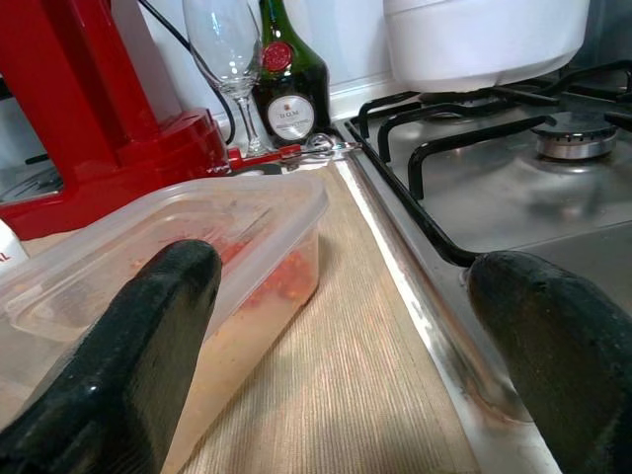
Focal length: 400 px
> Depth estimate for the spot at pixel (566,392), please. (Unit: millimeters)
68
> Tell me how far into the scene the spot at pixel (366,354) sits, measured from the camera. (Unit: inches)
6.8
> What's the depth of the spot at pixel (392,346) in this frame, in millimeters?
174
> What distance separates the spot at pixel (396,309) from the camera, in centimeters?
19.6
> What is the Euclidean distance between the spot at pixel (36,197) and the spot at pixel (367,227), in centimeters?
36.9
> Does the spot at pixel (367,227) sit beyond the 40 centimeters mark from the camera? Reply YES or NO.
NO
